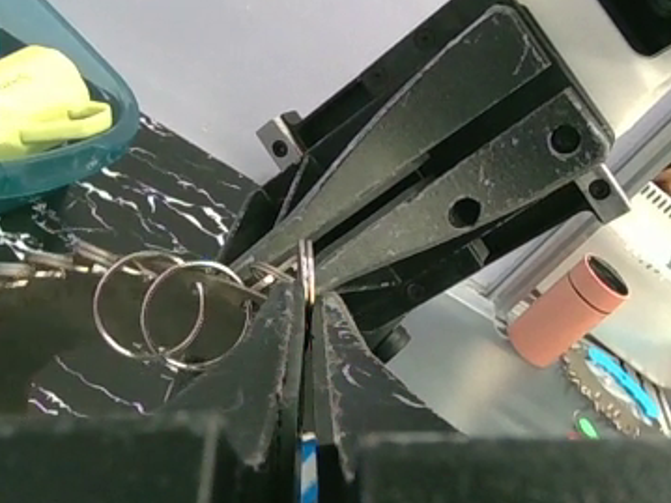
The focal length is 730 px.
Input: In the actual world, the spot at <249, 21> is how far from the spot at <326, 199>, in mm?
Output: The straight-line distance between the spot at <249, 21> and the spot at <326, 199> is 621 mm.
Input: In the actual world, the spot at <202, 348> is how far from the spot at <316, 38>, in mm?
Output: The straight-line distance between the spot at <202, 348> and the spot at <316, 38> is 642 mm.
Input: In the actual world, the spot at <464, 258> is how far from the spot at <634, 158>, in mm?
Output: The straight-line distance between the spot at <464, 258> and the spot at <634, 158> is 638 mm.
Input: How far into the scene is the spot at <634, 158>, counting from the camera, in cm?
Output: Along the camera's viewing axis, the spot at <634, 158> is 78.6 cm out.
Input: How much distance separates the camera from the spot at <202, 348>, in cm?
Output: From the lens, the spot at <202, 348> is about 16.7 cm away.
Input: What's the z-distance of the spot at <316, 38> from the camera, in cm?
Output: The spot at <316, 38> appears at a camera distance of 76.0 cm.
